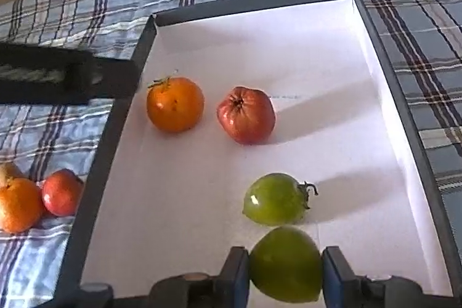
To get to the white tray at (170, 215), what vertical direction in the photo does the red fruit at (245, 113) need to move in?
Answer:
down
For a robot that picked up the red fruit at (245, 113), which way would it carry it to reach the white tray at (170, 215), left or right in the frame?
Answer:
left
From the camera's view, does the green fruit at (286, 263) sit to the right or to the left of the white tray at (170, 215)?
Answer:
right
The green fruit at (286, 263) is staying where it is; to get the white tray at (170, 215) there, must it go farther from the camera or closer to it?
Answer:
closer
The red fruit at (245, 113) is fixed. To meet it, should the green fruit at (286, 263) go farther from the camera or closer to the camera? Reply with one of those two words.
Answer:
farther
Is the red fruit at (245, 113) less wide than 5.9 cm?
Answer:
yes
